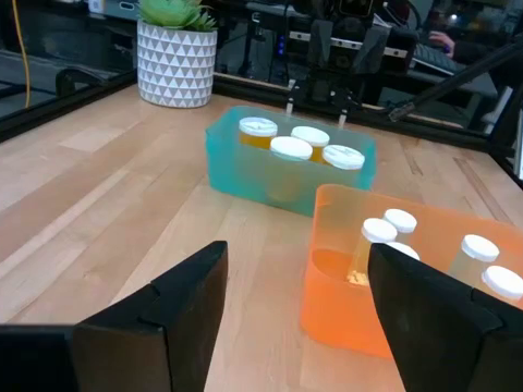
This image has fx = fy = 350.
1. How far does the orange bin near (341,322) sit from the gripper fingertips (cm)? Reply in plain English.
14.6 cm.
2. How far from the tips of my gripper is the small bottle near (256,126) (cm)? Reply in plain English.
roughly 31.7 cm
3. What lateral correction lines the TCP up with the teal bin near (251,174) (cm)? Reply in plain English.
2.9 cm to the left or so.
